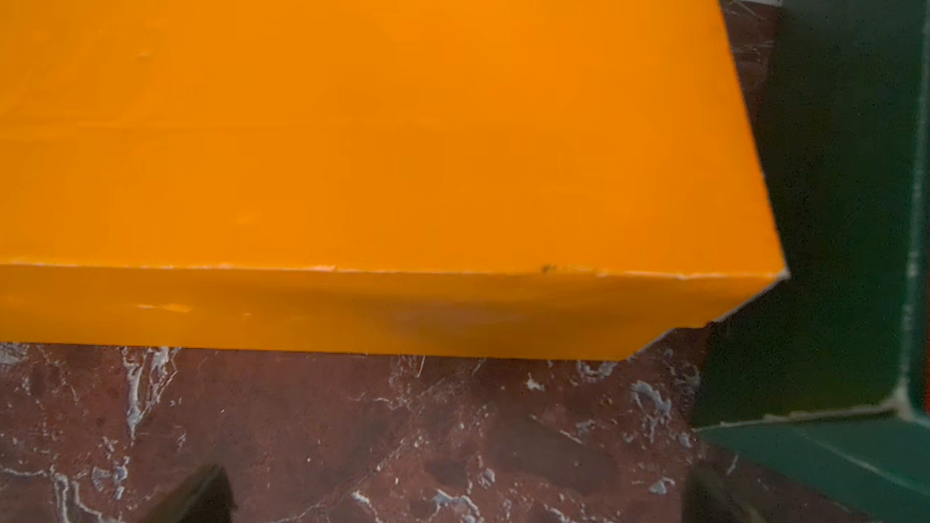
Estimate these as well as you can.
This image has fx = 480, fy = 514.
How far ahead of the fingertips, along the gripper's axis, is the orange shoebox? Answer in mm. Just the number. 75
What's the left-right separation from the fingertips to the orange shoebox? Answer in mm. left: 59
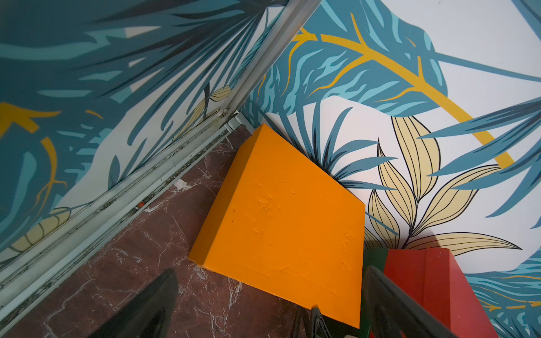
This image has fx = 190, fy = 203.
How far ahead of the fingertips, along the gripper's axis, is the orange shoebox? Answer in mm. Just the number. 177
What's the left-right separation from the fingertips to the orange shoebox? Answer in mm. right: 18
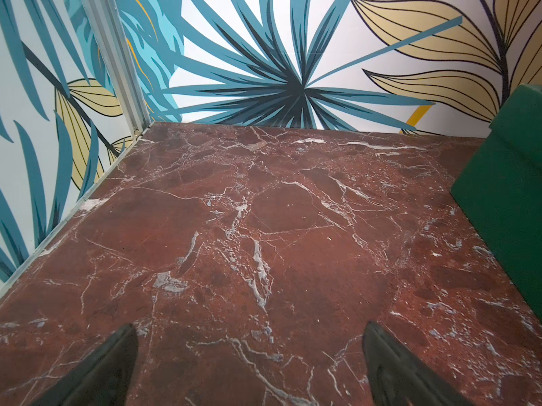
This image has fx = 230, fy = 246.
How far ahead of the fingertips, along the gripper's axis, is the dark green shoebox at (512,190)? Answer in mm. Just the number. 128
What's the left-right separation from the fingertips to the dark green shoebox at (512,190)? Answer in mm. right: 242
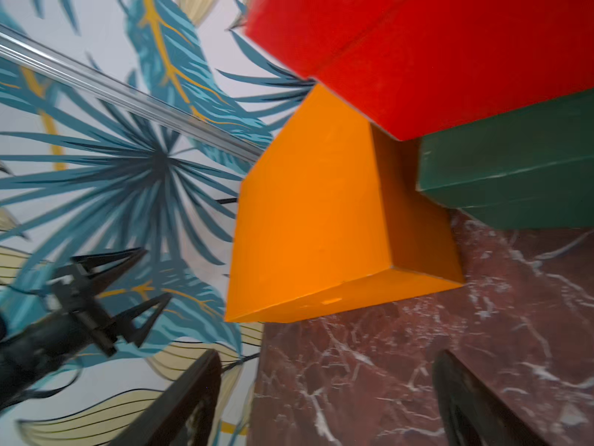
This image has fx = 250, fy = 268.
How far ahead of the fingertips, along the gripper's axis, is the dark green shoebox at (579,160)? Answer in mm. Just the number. 49
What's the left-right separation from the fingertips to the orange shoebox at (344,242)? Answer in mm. right: 16
